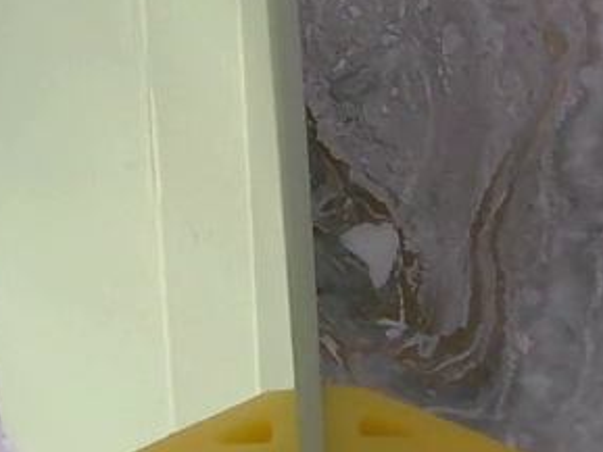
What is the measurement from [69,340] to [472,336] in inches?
5.50

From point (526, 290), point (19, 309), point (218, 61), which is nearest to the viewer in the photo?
point (218, 61)

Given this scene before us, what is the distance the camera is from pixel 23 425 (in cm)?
31.6

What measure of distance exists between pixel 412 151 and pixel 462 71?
3.2 centimetres

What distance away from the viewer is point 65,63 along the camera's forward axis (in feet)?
0.91

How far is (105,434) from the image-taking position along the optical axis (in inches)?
11.66

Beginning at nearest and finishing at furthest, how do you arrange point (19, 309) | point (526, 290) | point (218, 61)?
point (218, 61)
point (526, 290)
point (19, 309)

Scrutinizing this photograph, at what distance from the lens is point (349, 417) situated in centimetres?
8.7

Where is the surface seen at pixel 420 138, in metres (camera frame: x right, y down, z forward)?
(0.040, -0.030, 0.276)

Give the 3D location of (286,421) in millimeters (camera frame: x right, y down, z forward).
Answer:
(-1, 20, 87)

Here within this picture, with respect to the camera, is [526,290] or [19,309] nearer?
[526,290]

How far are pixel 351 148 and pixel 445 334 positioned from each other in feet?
0.23

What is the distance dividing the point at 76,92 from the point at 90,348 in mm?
89

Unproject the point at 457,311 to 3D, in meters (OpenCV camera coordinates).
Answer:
(0.052, 0.028, 0.277)

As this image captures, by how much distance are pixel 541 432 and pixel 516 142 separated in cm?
9.4

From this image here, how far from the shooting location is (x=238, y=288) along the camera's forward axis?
25.1cm

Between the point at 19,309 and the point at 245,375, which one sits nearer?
the point at 245,375

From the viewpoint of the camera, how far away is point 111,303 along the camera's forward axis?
28.2 cm

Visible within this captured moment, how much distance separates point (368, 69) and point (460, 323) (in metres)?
0.09

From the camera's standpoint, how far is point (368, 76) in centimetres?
27.9

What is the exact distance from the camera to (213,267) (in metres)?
0.26

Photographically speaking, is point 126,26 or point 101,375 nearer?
point 126,26

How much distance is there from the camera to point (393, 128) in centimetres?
27.8
